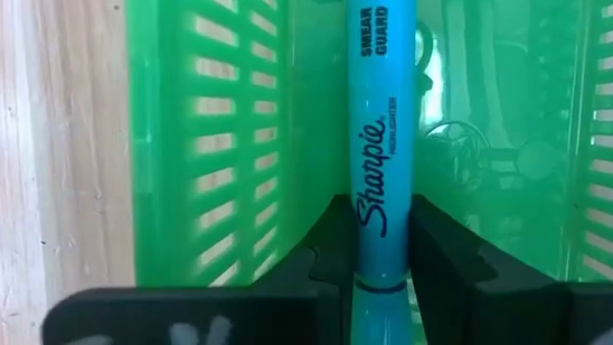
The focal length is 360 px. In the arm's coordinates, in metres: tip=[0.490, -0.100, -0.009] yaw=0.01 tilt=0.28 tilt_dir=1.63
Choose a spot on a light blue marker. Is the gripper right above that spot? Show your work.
Light blue marker: at (384, 110)
Going straight down, the gripper lands at: (379, 206)
Gap right in the image ≈ -0.001 m
Gap up in the image ≈ 0.028 m
Image right, in the arm's axes = (cos(yaw), sin(yaw)) = (cos(0.01), sin(0.01)) = (1.000, 0.010)
Image up, in the arm's axes = (-sin(yaw), cos(yaw)) = (-0.010, 1.000)
Move = gap right × image right + gap up × image up = -0.001 × (1.000, 0.010) + 0.028 × (-0.010, 1.000) = (-0.001, 0.028) m
Goal = tip + move = (0.490, -0.100) + (-0.001, 0.028) = (0.489, -0.072) m
Length of the move = √((-0.001)² + 0.028²) = 0.028 m
Lined up (within 0.02 m)? 0.028 ≥ 0.02, so no
